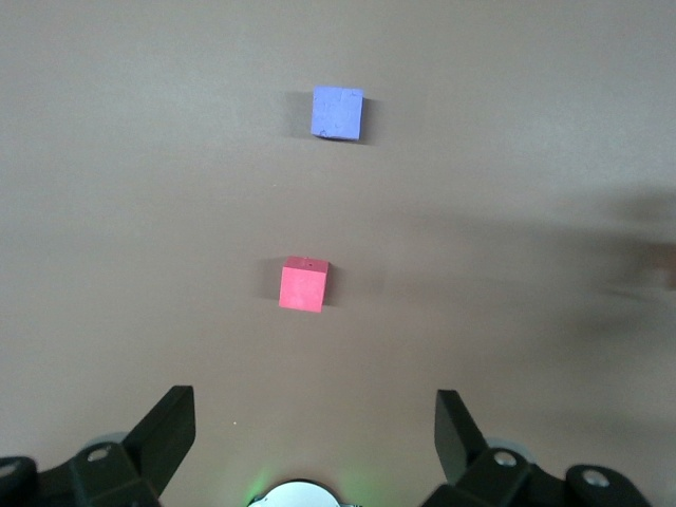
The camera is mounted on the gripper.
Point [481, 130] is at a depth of 567mm.
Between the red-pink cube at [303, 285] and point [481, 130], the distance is 327mm.
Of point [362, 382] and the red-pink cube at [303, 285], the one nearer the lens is the red-pink cube at [303, 285].
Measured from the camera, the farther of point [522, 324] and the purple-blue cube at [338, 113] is point [522, 324].
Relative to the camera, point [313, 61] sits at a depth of 551mm.
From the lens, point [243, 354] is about 658mm away.
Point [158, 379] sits 674mm from the camera.
